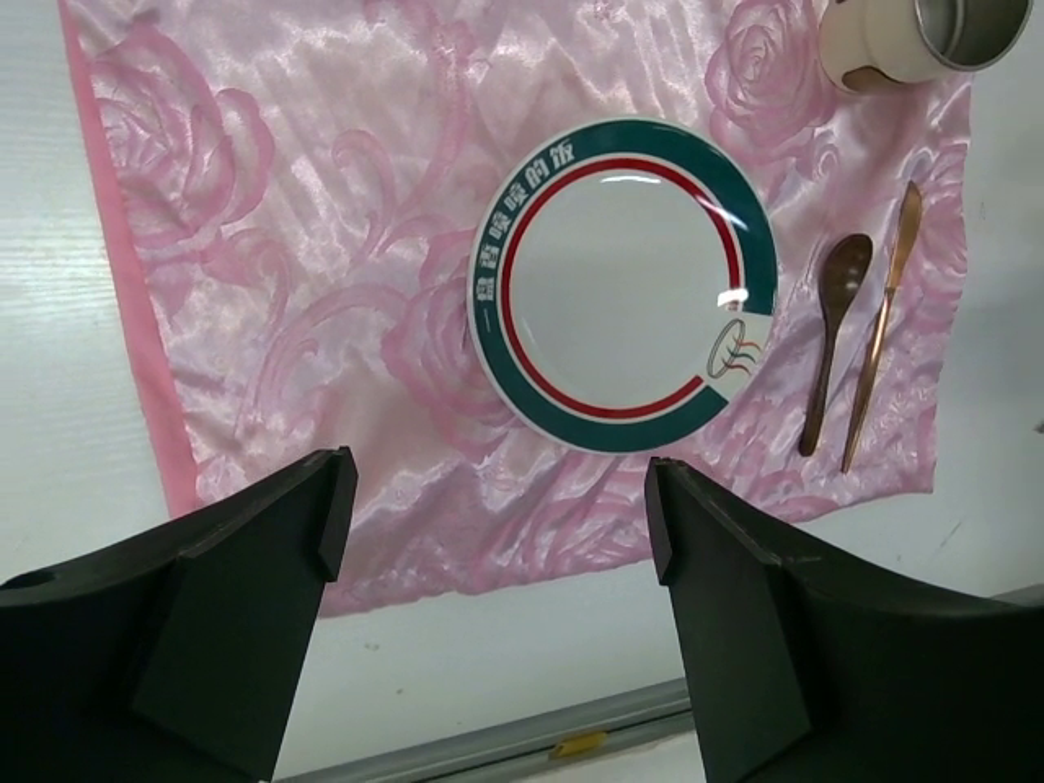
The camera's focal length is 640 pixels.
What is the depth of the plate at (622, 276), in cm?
37.9
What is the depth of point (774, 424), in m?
0.45
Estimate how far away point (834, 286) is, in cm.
41.6
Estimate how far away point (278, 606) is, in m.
0.11
